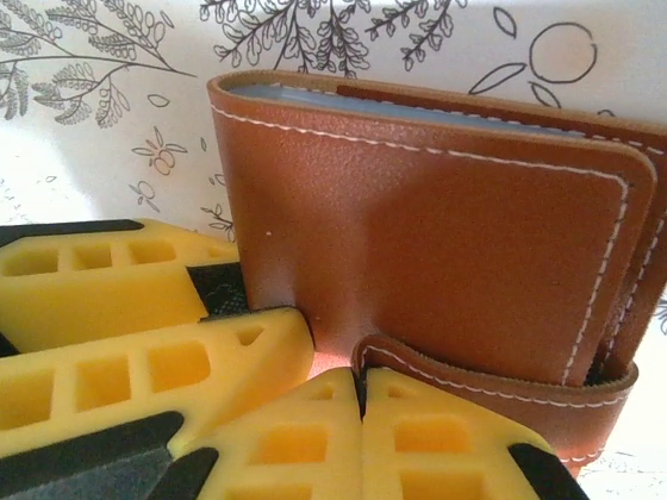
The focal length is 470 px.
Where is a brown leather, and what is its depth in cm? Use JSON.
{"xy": [512, 255], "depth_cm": 7.0}
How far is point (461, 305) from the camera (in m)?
0.08
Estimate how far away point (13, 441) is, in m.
0.06
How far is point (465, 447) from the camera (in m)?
0.07
